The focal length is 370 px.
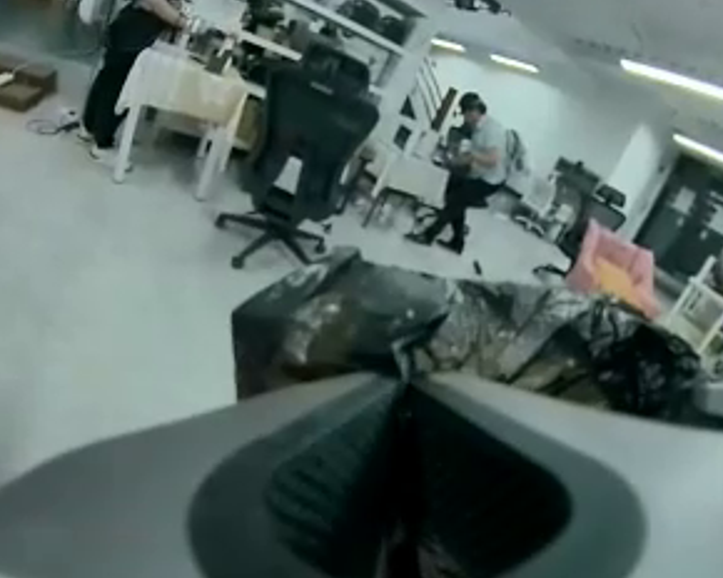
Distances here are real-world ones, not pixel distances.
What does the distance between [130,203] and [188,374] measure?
114.2 cm

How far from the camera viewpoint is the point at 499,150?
2656mm

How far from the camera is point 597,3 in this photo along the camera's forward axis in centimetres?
270.6

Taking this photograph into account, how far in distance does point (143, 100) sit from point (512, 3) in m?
4.18

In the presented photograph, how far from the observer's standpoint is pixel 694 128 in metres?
3.89

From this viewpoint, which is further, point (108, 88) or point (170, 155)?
point (170, 155)

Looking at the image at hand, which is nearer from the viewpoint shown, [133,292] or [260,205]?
[133,292]

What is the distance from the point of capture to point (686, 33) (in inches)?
88.94

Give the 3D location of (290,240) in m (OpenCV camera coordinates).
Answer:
(-0.389, -0.257, 2.034)

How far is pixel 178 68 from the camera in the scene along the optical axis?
164.8cm

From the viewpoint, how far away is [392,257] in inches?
108.26

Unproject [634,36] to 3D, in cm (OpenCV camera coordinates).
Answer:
(310.3, -269.5, 292.8)

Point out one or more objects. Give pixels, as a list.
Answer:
- bag (340, 315)

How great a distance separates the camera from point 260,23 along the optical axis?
8.562 feet

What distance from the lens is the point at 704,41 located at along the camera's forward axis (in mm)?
2179

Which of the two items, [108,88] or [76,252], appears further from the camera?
[108,88]

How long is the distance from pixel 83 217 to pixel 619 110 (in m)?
5.98

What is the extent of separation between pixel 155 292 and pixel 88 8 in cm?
159.4
